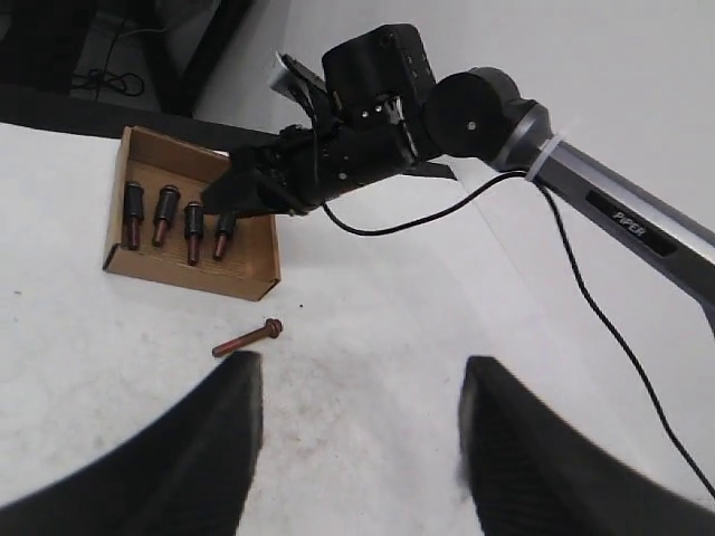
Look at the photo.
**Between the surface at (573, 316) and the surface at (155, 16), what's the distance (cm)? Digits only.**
170.4

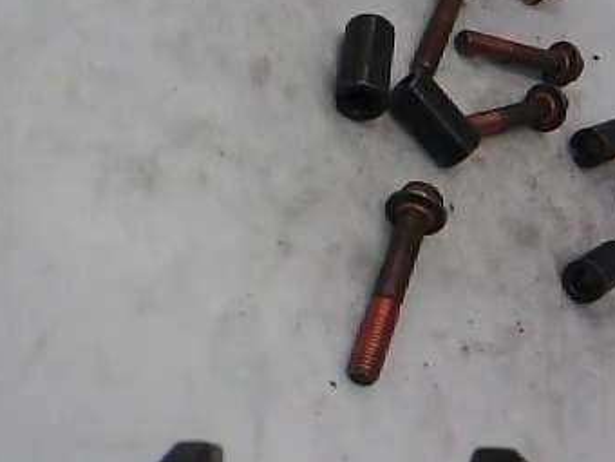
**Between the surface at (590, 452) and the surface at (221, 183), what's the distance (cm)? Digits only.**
16.8

